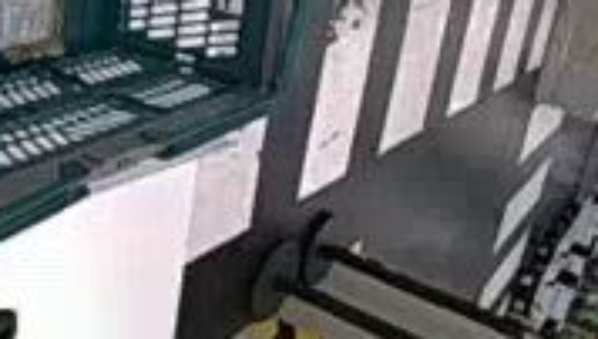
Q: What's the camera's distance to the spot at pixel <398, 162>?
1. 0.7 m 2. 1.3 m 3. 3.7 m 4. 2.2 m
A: 3. 3.7 m
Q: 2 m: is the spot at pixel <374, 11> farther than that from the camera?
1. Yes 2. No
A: 1. Yes
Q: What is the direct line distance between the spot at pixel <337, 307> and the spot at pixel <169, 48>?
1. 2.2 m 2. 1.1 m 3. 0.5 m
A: 1. 2.2 m
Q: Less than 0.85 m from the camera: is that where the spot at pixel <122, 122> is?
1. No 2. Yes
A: 2. Yes
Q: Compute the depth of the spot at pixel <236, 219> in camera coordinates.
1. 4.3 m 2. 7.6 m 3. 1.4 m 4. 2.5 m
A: 4. 2.5 m
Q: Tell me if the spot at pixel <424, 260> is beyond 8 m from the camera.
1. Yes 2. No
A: 2. No
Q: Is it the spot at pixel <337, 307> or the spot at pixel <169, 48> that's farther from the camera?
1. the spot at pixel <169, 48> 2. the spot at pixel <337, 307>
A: 2. the spot at pixel <337, 307>
